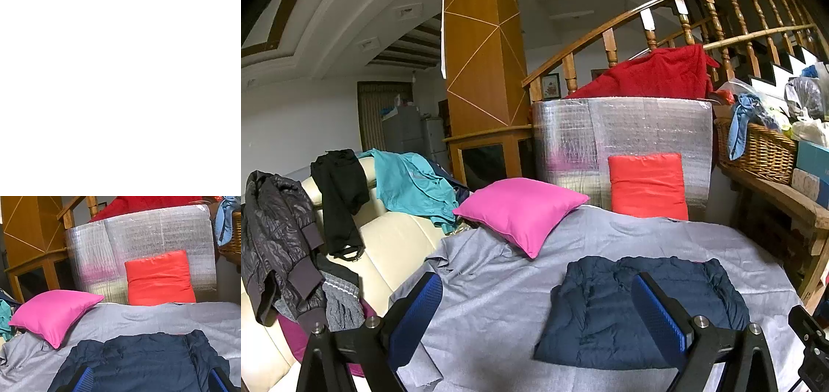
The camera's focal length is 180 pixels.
far object the surface at (175, 246) vs the pink pillow @ (57, 314)	the surface at (175, 246)
distance camera to the surface at (30, 294)	128.7 cm
the surface at (106, 298) or the folded navy quilted jacket @ (143, 376) farther away	the surface at (106, 298)
deeper object, the surface at (107, 265) vs the orange cushion @ (159, 278)	the surface at (107, 265)
the surface at (117, 288) z-depth	130.9 cm
measured depth of the surface at (217, 284)	111.7 cm
